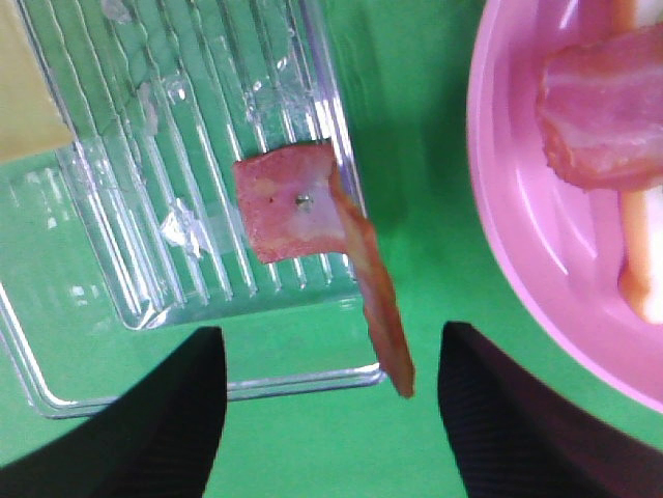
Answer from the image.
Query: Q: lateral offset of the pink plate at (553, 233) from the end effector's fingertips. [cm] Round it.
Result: right by 8
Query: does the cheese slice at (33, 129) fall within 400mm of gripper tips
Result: yep
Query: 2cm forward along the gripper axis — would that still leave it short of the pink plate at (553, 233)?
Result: yep
